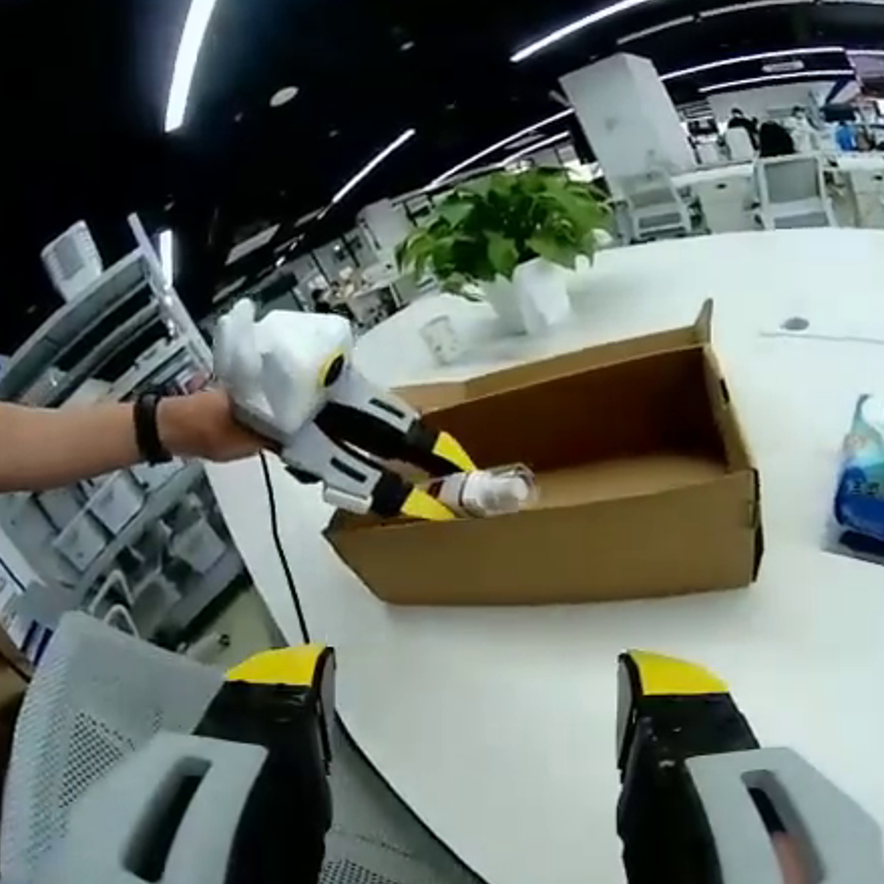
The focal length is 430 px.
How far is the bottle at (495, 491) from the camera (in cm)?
27.8
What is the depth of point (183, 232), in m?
3.146
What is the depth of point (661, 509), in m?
0.196
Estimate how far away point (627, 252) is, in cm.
101.1
